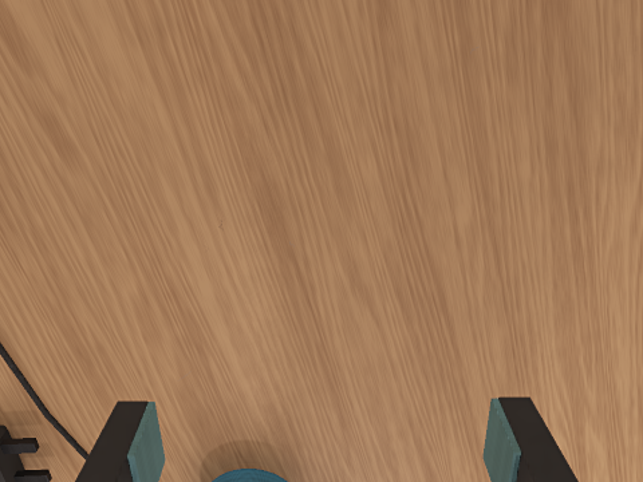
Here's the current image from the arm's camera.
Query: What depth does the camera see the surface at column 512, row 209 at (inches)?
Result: 9.0 inches
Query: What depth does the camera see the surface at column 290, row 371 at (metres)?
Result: 0.267 metres
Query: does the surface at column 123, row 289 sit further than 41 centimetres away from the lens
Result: no
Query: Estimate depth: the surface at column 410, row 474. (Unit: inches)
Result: 11.6 inches
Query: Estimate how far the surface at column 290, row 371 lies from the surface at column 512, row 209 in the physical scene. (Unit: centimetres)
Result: 12.5 centimetres
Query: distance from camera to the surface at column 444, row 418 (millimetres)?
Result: 277 millimetres
